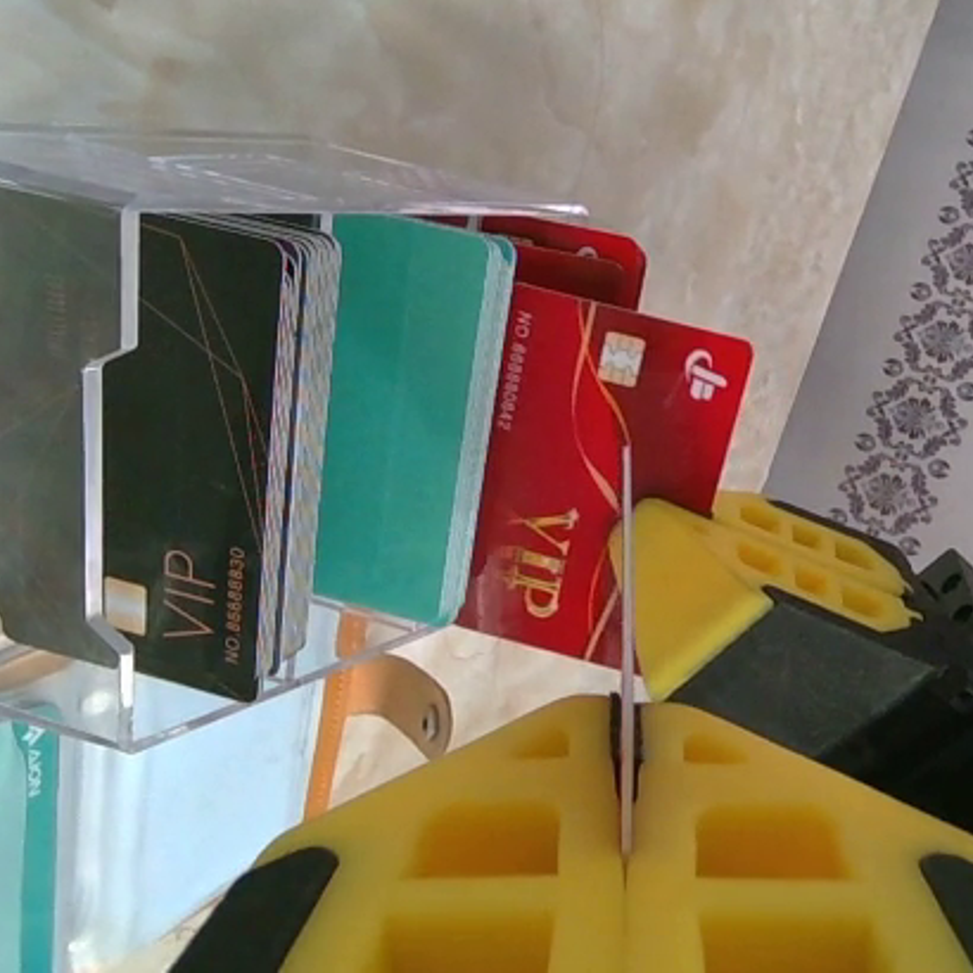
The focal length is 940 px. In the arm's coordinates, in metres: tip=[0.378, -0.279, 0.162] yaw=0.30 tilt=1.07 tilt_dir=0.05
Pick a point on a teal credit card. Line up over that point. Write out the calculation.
Teal credit card: at (428, 285)
Where the gripper would land: left of the picture
Gap right in the picture ≈ 0.070 m
Gap up in the picture ≈ -0.006 m
Picture right, in the arm's axes = (cos(yaw), sin(yaw)) = (cos(0.30), sin(0.30)) = (0.955, 0.296)
Picture up, in the arm's axes = (-sin(yaw), cos(yaw)) = (-0.296, 0.955)
Move = gap right · picture right + gap up · picture up = 0.070 · (0.955, 0.296) + (-0.006) · (-0.296, 0.955) = (0.069, 0.015) m
New position = tip + move = (0.378, -0.279) + (0.069, 0.015) = (0.447, -0.264) m
Length of the move = √(0.069² + 0.015²) = 0.071 m
Lined up before moving (within 0.02 m)? 0.071 ≥ 0.02, so no
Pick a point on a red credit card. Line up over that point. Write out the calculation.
Red credit card: at (596, 378)
Where the gripper would land: left of the picture
Gap right in the picture ≈ 0.092 m
Gap up in the picture ≈ -0.034 m
Picture right, in the arm's axes = (cos(yaw), sin(yaw)) = (cos(0.30), sin(0.30)) = (0.955, 0.296)
Picture up, in the arm's axes = (-sin(yaw), cos(yaw)) = (-0.296, 0.955)
Move = gap right · picture right + gap up · picture up = 0.092 · (0.955, 0.296) + (-0.034) · (-0.296, 0.955) = (0.098, -0.005) m
New position = tip + move = (0.378, -0.279) + (0.098, -0.005) = (0.476, -0.284) m
Length of the move = √(0.098² + (-0.005)²) = 0.098 m
Lined up before moving (within 0.02 m)? 0.098 ≥ 0.02, so no
